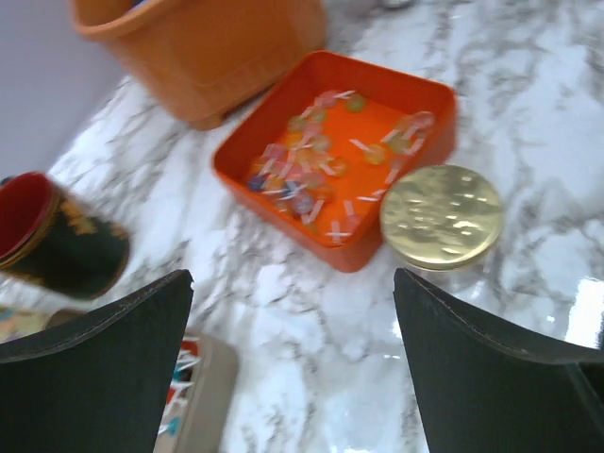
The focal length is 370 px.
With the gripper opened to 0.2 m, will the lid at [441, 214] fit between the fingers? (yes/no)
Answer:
yes
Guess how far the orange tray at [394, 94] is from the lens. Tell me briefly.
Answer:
Seen from the camera, the orange tray at [394, 94] lies at a depth of 0.38 m.
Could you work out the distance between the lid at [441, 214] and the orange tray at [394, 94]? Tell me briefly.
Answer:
The distance separating the lid at [441, 214] and the orange tray at [394, 94] is roughly 0.18 m.
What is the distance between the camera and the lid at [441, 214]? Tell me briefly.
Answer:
The z-distance from the camera to the lid at [441, 214] is 0.26 m.
